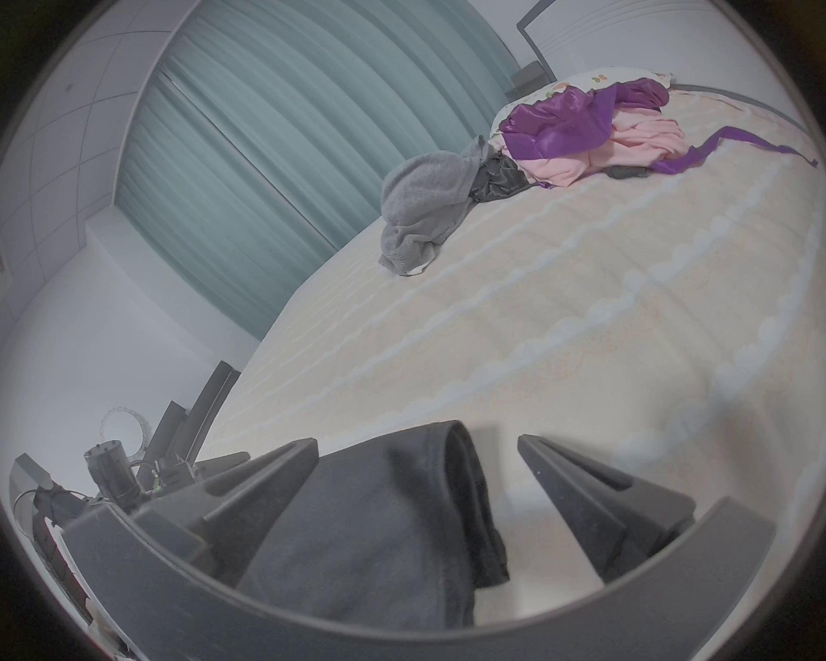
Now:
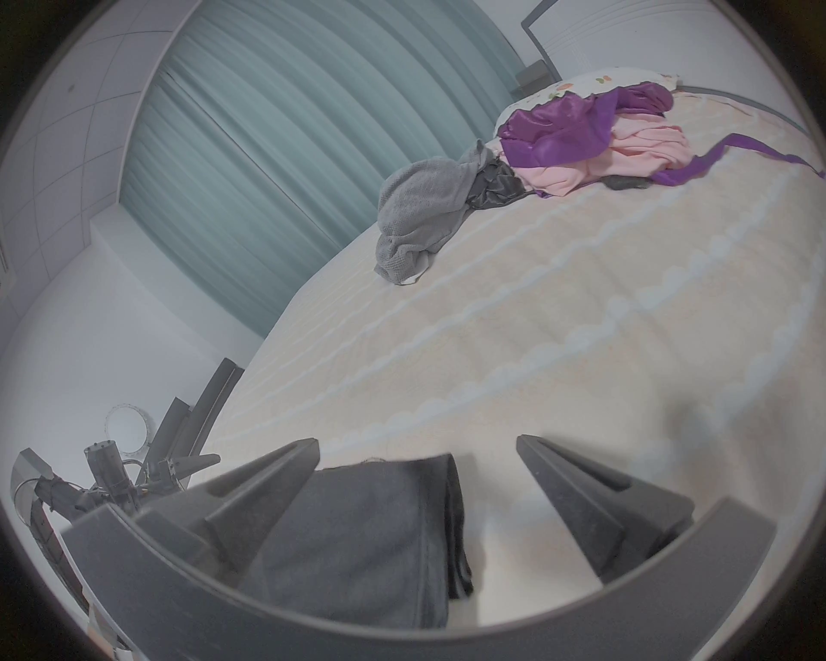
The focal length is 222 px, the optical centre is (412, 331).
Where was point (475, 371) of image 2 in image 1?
[496, 350]
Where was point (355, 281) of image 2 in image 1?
[356, 277]
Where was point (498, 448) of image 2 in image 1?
[531, 423]
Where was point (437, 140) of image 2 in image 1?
[434, 140]
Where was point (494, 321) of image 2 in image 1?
[512, 301]
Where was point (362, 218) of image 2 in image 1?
[360, 220]
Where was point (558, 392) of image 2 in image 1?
[586, 362]
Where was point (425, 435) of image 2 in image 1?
[447, 418]
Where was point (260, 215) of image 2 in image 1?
[257, 217]
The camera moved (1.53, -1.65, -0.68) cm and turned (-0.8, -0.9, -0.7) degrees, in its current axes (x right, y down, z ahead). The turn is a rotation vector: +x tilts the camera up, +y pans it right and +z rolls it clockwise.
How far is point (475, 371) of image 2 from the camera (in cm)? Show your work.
Same point in image 1: (496, 350)
Lens distortion: small
Without the rotation = (496, 350) rotated by (0.8, 0.9, 0.7) degrees = (500, 348)
Shift in x = 500 - 475 = 25 px
Pixels from centre = 500 - 412 = 88 px
Depth = (focal length * move right - pixels from centre * move ahead) / shift = (222 * 1.53 - 88 * (-0.68)) / 25 = (339.66 - (-59.84)) / 25 = 399.5 / 25 = 16.0 cm
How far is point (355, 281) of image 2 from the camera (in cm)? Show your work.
Same point in image 1: (356, 277)
Lens distortion: small
Without the rotation = (356, 277) rotated by (0.8, 0.9, 0.7) degrees = (360, 273)
Shift in y = 273 - 281 = -8 px, too small to triangulate
Depth: about 53.2 cm
